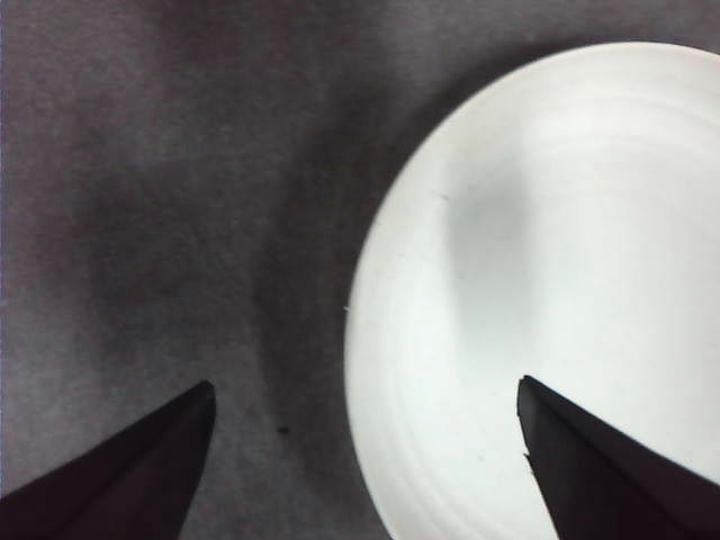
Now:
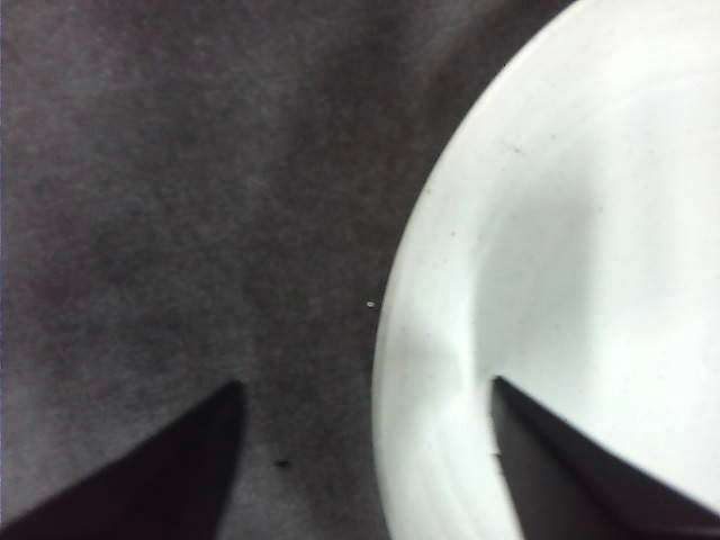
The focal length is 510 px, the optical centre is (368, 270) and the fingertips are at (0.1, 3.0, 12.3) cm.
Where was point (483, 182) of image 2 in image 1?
[421, 219]
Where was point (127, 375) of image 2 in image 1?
[170, 361]
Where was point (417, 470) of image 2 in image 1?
[383, 433]
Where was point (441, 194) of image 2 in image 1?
[389, 225]
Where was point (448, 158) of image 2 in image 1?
[391, 200]
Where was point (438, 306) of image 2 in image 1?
[393, 309]
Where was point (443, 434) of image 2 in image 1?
[403, 405]
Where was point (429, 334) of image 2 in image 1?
[387, 330]
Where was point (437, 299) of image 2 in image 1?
[392, 304]
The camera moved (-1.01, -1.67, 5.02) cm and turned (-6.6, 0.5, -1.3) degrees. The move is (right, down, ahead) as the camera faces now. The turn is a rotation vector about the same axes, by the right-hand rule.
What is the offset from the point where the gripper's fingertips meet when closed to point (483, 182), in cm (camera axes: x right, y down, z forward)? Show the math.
In image 1: (421, 219)
Lens distortion: small
Without the rotation = (421, 219) rotated by (6.6, -0.5, 1.3) degrees = (419, 160)
Shift in x = 419 - 483 = -64 px
Pixels from centre = 419 - 368 = 51 px
Depth = (focal length * move right - pixels from centre * move ahead) / shift = (510 * (-1.01) - 51 * 5.02) / (-64) = (-515.1 - 256.02) / (-64) = -771.12 / (-64) = 12.0 cm
Right of the camera = (x - centre x) * depth / focal length = (483 - 368) * 12.0 / 510 = 2.7 cm
Down from the camera = (y - centre y) * depth / focal length = (182 - 270) * 12.0 / 510 = -2.1 cm
From the fingertips = (right, down, depth) - fingertips = (2.7, -2.1, 12.0) - (0.1, 3.0, 12.3) = (2.6, -5.1, -0.3) cm
Is that point where the fingertips would close? no
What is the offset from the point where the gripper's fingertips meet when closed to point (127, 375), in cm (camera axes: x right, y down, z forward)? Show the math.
In image 1: (170, 361)
Lens distortion: small
Without the rotation = (170, 361) rotated by (6.6, -0.5, 1.3) degrees = (166, 297)
Shift in y = 297 - 375 = -78 px
Pixels from centre = 297 - 270 = 27 px
Depth = (focal length * move down - pixels from centre * move ahead) / shift = (510 * (-1.67) - 27 * 5.02) / (-78) = (-851.7 - 135.54) / (-78) = -987.24 / (-78) = 12.7 cm
Right of the camera = (x - centre x) * depth / focal length = (127 - 368) * 12.7 / 510 = -6.0 cm
Down from the camera = (y - centre y) * depth / focal length = (375 - 270) * 12.7 / 510 = 2.6 cm
From the fingertips = (right, down, depth) - fingertips = (-6.0, 2.6, 12.7) - (0.1, 3.0, 12.3) = (-6.1, -0.4, 0.4) cm
Is that point where the fingertips would close? no
